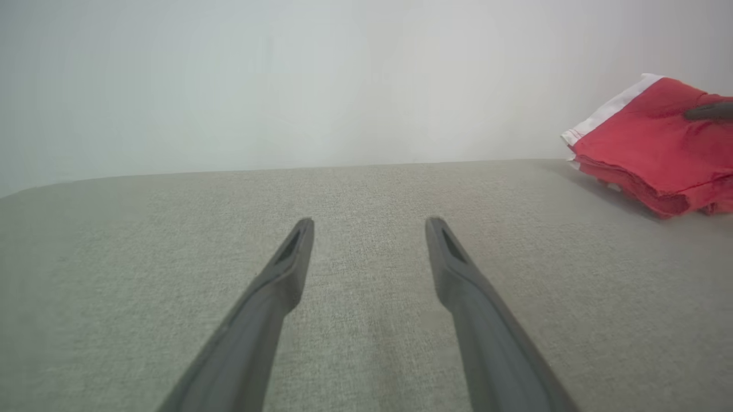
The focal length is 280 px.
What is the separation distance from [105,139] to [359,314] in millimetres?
521

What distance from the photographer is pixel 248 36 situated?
402 mm

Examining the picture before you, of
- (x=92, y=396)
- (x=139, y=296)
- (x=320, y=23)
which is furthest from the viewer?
(x=320, y=23)

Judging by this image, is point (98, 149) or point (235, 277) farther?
point (98, 149)

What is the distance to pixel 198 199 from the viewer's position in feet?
0.891

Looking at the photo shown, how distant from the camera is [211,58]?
40.4 centimetres

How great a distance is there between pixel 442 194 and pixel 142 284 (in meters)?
0.274

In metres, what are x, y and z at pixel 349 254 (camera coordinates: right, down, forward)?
(-0.014, 0.028, 0.211)

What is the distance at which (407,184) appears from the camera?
32.3cm

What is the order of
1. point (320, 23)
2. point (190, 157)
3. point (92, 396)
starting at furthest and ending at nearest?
1. point (190, 157)
2. point (320, 23)
3. point (92, 396)

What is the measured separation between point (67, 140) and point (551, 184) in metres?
0.717

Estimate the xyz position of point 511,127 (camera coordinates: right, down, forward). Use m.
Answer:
(0.305, -0.192, 0.579)

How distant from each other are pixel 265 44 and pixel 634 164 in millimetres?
508

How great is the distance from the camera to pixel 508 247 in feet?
0.753

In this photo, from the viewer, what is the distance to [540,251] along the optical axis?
0.227m

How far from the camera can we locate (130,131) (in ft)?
1.395

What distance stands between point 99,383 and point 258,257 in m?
0.107

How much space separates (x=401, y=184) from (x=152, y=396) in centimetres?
27.3

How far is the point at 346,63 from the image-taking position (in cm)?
45.1

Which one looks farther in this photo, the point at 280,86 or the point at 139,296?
the point at 280,86

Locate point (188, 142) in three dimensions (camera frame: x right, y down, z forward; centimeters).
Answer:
(-30.2, -12.7, 45.5)

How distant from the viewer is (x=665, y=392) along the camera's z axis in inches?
5.47

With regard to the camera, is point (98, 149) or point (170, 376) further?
point (98, 149)
